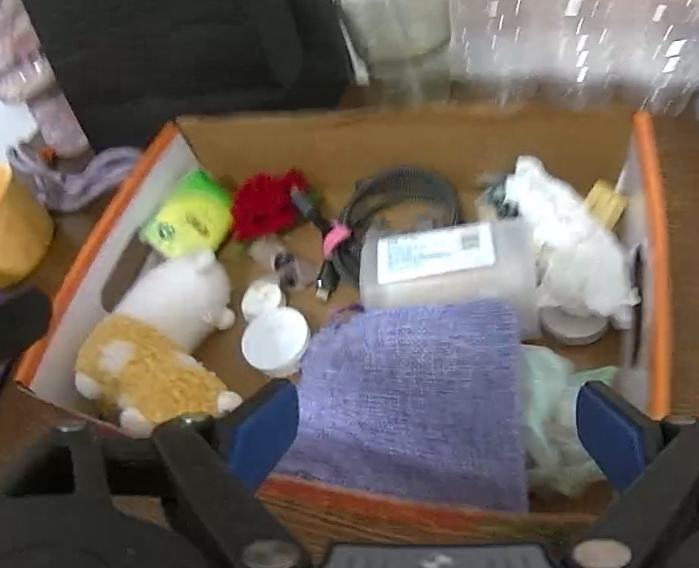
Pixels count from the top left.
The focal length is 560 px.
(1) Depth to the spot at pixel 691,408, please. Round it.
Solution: Depth: 25 centimetres.
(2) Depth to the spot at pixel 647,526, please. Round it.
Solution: Depth: 6 centimetres.
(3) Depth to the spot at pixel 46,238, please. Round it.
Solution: Depth: 50 centimetres.
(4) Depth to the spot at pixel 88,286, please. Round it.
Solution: Depth: 34 centimetres.
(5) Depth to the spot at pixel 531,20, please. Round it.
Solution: Depth: 36 centimetres.
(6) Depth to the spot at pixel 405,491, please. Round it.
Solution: Depth: 21 centimetres.
